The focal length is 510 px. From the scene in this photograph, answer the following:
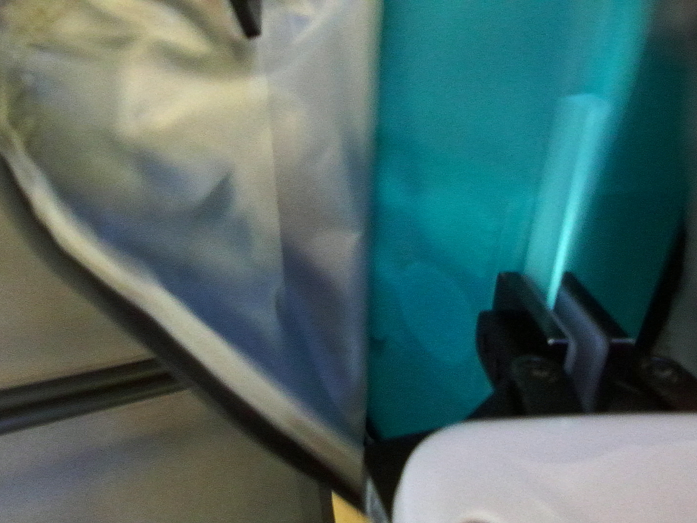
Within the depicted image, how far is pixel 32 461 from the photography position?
516mm

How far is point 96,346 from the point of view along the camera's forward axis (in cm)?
58.4

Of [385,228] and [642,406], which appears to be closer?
[642,406]

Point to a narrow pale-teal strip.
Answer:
(569, 193)

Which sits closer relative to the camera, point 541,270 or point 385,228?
point 541,270

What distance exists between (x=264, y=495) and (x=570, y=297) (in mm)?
602

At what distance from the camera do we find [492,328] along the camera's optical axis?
0.143 metres

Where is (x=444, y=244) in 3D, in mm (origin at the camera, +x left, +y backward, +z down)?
(-37, -198, -6)

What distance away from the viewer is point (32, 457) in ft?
1.698

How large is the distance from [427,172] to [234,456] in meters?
0.540

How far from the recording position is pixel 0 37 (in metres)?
0.186

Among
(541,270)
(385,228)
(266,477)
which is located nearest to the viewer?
(541,270)

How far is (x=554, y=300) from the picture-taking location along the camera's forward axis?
14.2cm

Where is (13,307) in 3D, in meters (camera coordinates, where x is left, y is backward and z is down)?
(0.362, -0.541, 0.050)

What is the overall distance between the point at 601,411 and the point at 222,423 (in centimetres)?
57.8

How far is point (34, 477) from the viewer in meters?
0.513

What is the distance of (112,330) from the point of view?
1.946 ft

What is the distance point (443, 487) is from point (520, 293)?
8.2cm
